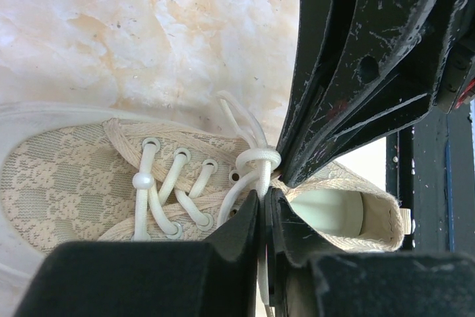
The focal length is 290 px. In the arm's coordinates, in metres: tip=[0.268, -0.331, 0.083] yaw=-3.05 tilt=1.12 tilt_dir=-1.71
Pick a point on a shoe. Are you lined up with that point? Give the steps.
Shoe: pixel (78, 160)
Where the gripper would land if it went straight down: (227, 201)
Offset right in the image ≈ -0.089 m
Offset up in the image ≈ 0.015 m
Image right, in the arm's axes = (cos(yaw), sin(yaw)) = (cos(-3.05), sin(-3.05)) = (-0.996, -0.091)
Image up, in the arm's axes = (-sin(yaw), cos(yaw)) = (0.091, -0.996)
Move = offset right * image right + offset up * image up = -0.089 * (-0.996, -0.091) + 0.015 * (0.091, -0.996) = (0.090, -0.007) m
New position = tip + move = (0.268, -0.331) + (0.090, -0.007) = (0.358, -0.338) m
Length of the move = sqrt(0.090^2 + (-0.007)^2) = 0.090 m
Lined up (within 0.02 m)? 0.090 >= 0.02, so no
